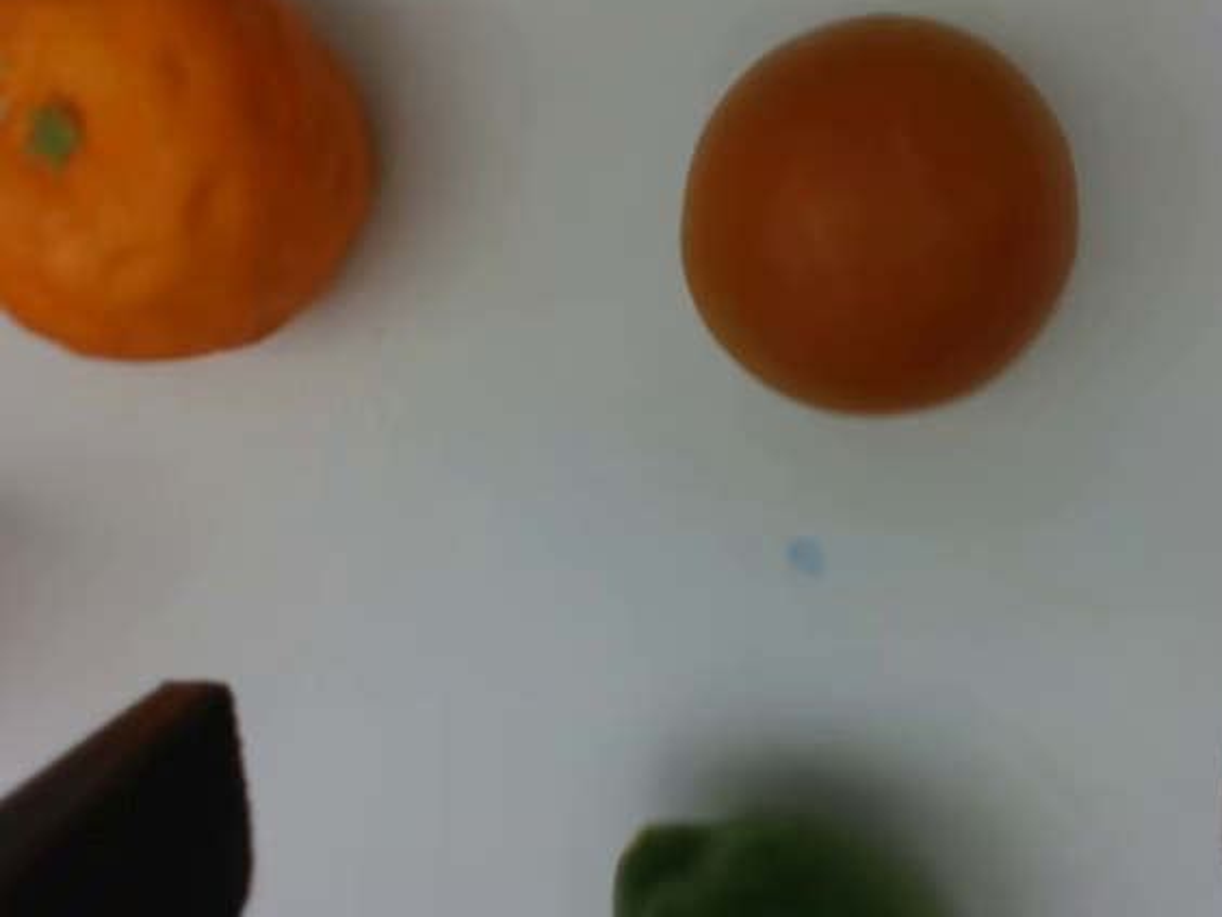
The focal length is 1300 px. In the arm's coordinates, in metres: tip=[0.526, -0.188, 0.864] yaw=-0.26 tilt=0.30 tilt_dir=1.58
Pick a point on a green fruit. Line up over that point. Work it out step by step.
Green fruit: at (744, 868)
Spot straight below the gripper: (767, 490)
Offset right in the picture ≈ -0.004 m
Offset up in the picture ≈ -0.057 m
Picture right, in the arm's axes = (cos(yaw), sin(yaw)) = (cos(-0.26), sin(-0.26)) = (0.966, -0.257)
Picture up, in the arm's axes = (-sin(yaw), cos(yaw)) = (0.257, 0.966)
Move = offset right · picture right + offset up · picture up = -0.004 · (0.966, -0.257) + (-0.057) · (0.257, 0.966) = (-0.019, -0.054) m
Goal = tip + move = (0.526, -0.188) + (-0.019, -0.054) = (0.507, -0.242) m
Length of the move = √((-0.019)² + (-0.054)²) = 0.057 m
Already lined up (within 0.02 m)? 0.057 ≥ 0.02, so no
